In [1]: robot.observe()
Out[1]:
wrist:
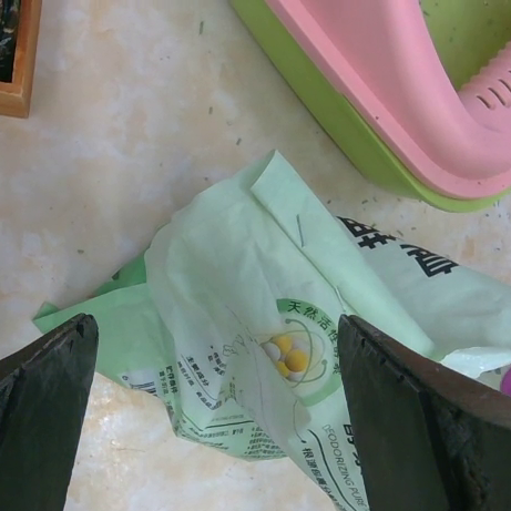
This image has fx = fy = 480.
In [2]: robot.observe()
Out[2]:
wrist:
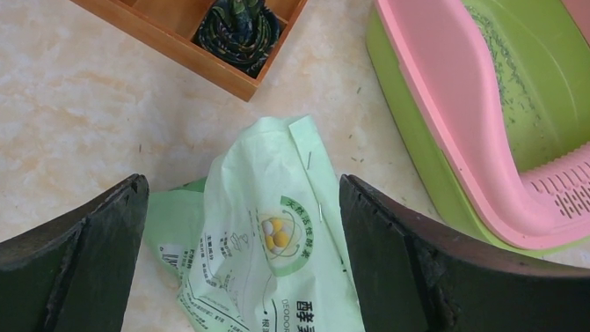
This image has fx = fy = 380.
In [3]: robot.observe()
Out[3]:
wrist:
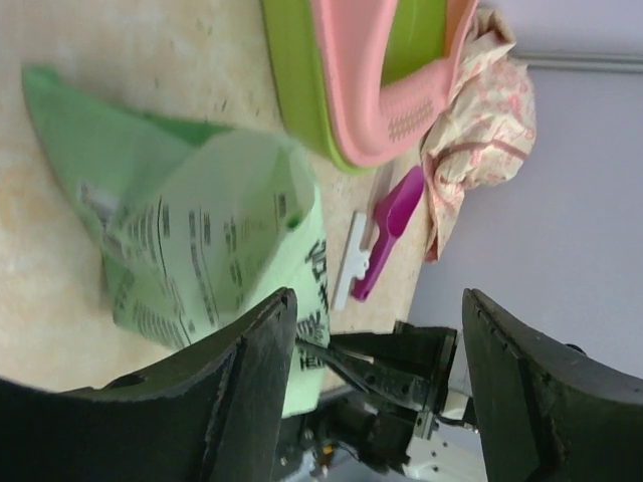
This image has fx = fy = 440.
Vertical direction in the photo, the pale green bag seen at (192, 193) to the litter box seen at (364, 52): up.
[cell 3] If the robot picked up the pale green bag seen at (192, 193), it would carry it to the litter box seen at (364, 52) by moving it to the right in the frame.
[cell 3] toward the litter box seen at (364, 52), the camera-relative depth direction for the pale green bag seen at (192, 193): farther
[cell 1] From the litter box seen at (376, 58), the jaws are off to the left as seen in the photo.
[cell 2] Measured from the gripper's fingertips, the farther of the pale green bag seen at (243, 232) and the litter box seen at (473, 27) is the litter box.
